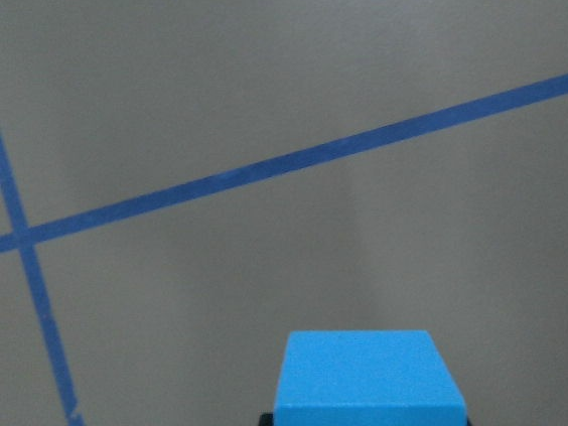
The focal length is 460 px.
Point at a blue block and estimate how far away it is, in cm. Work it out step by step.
Location: (366, 378)
Opposite edges: (280, 378), (451, 378)
Span in the image = 451 − 280 = 171 px
Actual span ≈ 4.8 cm
Distance = focal length × actual span ÷ span in the image = 460 × 4.8 ÷ 171 = 12.9 cm
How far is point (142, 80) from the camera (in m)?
0.26
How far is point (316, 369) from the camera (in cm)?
13.5
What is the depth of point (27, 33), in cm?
26.7
